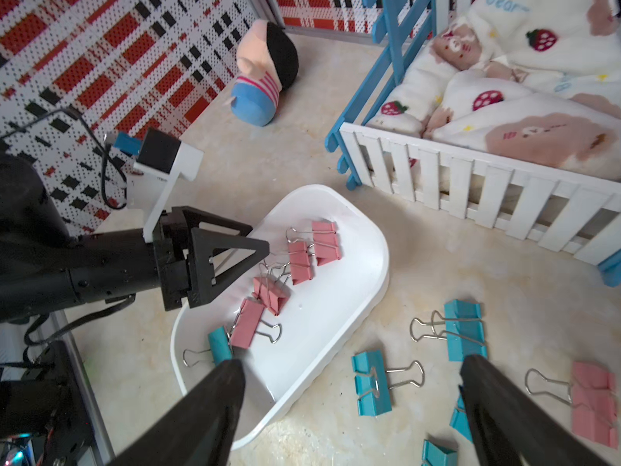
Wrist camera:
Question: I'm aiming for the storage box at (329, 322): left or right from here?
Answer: Left

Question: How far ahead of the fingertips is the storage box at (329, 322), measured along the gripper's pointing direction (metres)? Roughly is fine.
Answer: Around 0.17 metres

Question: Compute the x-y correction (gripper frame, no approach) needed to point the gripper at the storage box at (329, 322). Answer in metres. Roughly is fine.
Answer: Left: 0.02 metres, then down: 0.14 metres

